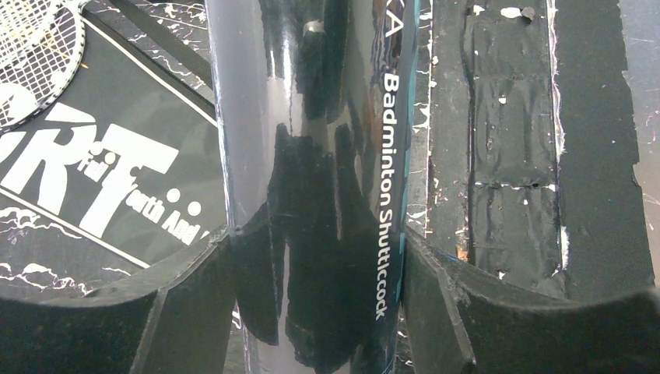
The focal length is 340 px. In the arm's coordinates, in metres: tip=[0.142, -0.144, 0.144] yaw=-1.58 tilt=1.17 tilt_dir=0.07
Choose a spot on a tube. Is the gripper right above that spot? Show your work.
Tube: at (310, 140)
Going straight down, the gripper lands at: (318, 230)
Gap right in the image ≈ 0.011 m (measured in the arm's xy plane; from this camera angle, the point appears left of the landing spot)
Gap up in the image ≈ 0.013 m
Image right, in the arm's axes = (cos(yaw), sin(yaw)) = (cos(-1.58), sin(-1.58)) = (-0.009, -1.000)
Image up, in the arm's axes = (-sin(yaw), cos(yaw)) = (1.000, -0.009)
Move = gap right * image right + gap up * image up = 0.011 * (-0.009, -1.000) + 0.013 * (1.000, -0.009) = (0.013, -0.011) m
Target = tip + move = (0.142, -0.144) + (0.013, -0.011) = (0.155, -0.155) m
Length of the move = sqrt(0.013^2 + (-0.011)^2) = 0.017 m
Lined up (within 0.02 m)? 0.017 < 0.02, so yes
